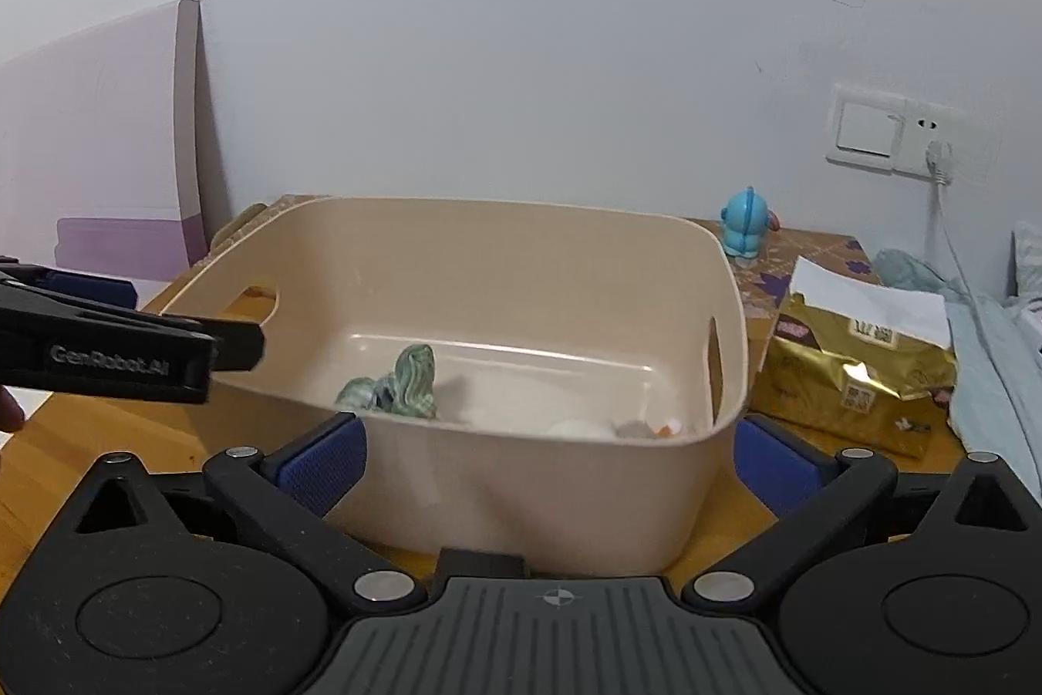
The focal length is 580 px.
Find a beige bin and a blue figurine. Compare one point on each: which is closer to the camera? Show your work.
Beige bin: pixel (552, 315), depth ≈ 41.0 cm
Blue figurine: pixel (745, 218), depth ≈ 54.6 cm
Depths: 41.0 < 54.6
Answer: beige bin
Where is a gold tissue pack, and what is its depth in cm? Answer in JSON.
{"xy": [848, 371], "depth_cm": 32.4}
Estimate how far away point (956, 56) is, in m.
0.502
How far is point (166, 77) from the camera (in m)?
0.584
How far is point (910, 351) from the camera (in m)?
0.328
